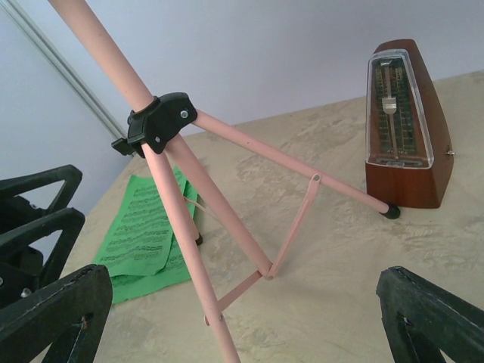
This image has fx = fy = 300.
[request] What's the distance from my viewpoint to the brown metronome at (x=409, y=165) in mm? Just the number.
[reply] 357
[request] What's the distance from my viewpoint to the pink pole at (x=207, y=122) in mm? Just the number.
[reply] 248
[request] What's the distance from my viewpoint to the black clamp in mm? Just the number.
[reply] 227
[request] In the wrist view, how should the gripper be shifted to sit in line with the pink pole at (x=207, y=122) in mm?
[reply] 32 to the left; 6 up
[request] Left or right of the gripper: the black clamp?
[reply] left
[request] lateral offset of the brown metronome from the end effector's fingertips. Measure in mm.
[reply] 199 to the right
